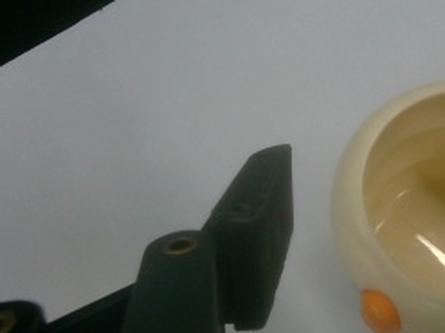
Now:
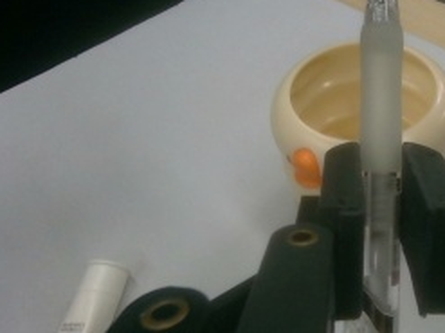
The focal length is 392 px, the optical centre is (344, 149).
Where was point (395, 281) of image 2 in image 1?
out of view
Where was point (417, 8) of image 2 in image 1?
out of view
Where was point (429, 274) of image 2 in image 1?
on the gripper
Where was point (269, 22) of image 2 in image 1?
out of view
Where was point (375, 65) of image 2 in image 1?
moved
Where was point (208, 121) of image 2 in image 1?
[249, 121]
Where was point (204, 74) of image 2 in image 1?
[247, 50]
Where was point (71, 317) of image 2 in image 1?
out of view
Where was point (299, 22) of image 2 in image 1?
out of view
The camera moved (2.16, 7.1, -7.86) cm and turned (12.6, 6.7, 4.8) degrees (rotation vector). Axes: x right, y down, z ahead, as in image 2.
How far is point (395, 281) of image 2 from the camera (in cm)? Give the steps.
Same point in image 1: out of view, so can't triangulate
Depth ≈ 8.5 cm
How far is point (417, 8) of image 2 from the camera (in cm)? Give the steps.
Same point in image 1: out of view, so can't triangulate
Depth ≈ 46.6 cm
